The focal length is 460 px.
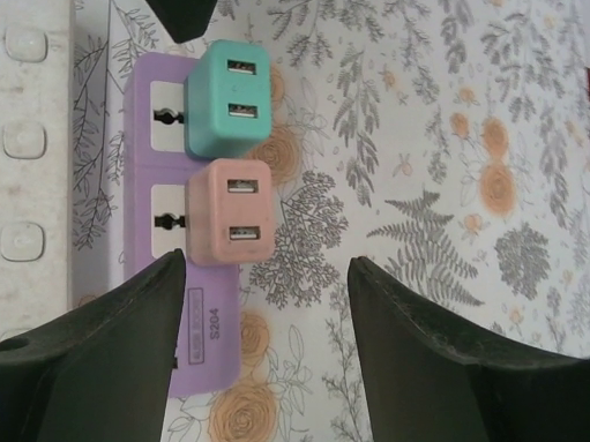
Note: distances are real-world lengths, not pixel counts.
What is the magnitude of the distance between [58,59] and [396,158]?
0.701 feet

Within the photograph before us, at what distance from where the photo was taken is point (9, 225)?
172mm

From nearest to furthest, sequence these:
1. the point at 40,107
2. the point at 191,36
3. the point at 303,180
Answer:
1. the point at 191,36
2. the point at 40,107
3. the point at 303,180

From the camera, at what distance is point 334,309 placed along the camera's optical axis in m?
0.277

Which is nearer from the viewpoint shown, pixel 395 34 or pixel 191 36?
pixel 191 36

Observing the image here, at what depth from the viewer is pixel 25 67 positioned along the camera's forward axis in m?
0.182

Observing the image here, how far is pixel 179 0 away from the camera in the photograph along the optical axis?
148 mm

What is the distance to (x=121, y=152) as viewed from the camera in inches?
8.91

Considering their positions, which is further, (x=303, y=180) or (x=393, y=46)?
(x=393, y=46)

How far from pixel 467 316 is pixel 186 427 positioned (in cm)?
20.6

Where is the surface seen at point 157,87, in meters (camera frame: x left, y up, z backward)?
(0.064, 0.063, -0.207)

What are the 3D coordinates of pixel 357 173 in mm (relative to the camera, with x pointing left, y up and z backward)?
(-40, 31, -296)

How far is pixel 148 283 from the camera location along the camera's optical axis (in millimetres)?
112

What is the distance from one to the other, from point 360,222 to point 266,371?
0.355 feet

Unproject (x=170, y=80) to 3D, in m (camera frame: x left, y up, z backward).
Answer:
(0.059, 0.067, -0.210)

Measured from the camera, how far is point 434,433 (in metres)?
0.074

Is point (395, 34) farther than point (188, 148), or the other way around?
point (395, 34)

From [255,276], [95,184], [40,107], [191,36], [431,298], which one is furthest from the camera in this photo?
[431,298]

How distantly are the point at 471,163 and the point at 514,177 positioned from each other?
0.156ft

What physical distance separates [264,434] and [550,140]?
1.094 feet

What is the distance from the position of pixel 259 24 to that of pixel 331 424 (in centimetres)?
24.2

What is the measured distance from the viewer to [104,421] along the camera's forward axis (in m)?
0.078

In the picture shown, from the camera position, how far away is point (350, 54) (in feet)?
0.995
